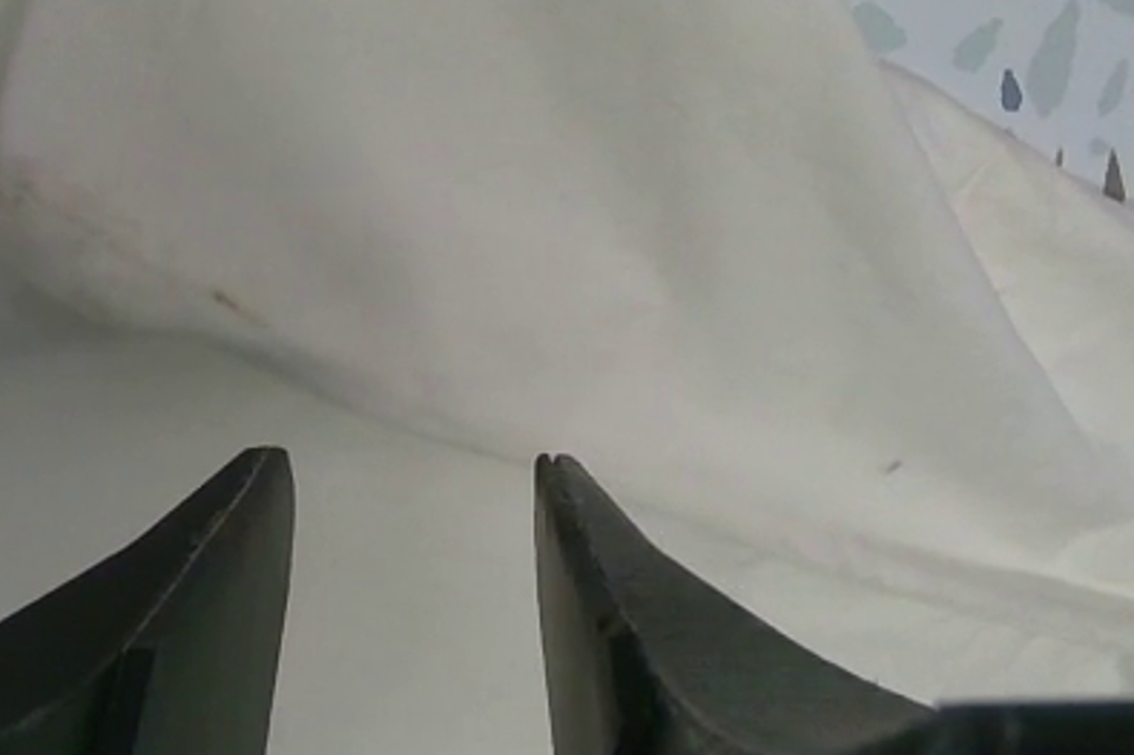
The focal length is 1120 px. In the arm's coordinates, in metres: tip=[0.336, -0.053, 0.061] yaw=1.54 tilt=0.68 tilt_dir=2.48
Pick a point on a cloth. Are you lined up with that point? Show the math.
Cloth: pixel (328, 24)
Spot straight below the gripper: (292, 351)
Error right in the image ≈ 0.007 m
Error up in the image ≈ 0.054 m
Image right, in the arm's axes = (cos(yaw), sin(yaw)) = (cos(1.54), sin(1.54)) = (0.031, 1.000)
Image up, in the arm's axes = (-sin(yaw), cos(yaw)) = (-1.000, 0.031)
Move = error right · image right + error up · image up = 0.007 · (0.031, 1.000) + 0.054 · (-1.000, 0.031) = (-0.054, 0.009) m
New position = tip + move = (0.336, -0.053) + (-0.054, 0.009) = (0.282, -0.044) m
Length of the move = √((-0.054)² + 0.009²) = 0.055 m
Lined up (within 0.02 m)? 0.055 ≥ 0.02, so no
